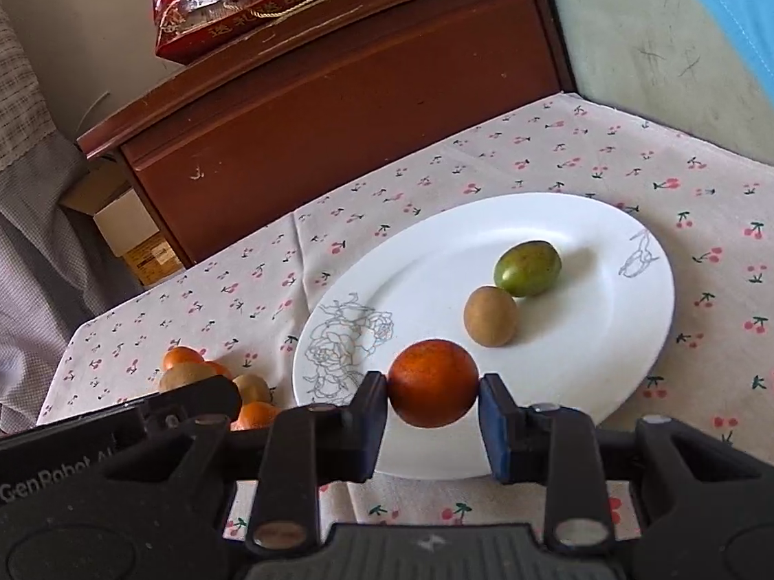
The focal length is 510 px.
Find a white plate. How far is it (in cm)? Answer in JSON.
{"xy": [591, 337], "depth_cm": 22.8}
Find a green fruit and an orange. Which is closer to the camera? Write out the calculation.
Green fruit: pixel (530, 269), depth: about 25.2 cm
Orange: pixel (434, 377), depth: about 13.6 cm
Depths: 13.6 < 25.2
Closer to the camera: orange
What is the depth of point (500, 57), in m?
0.465
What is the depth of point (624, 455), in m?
0.085
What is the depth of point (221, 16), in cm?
56.1
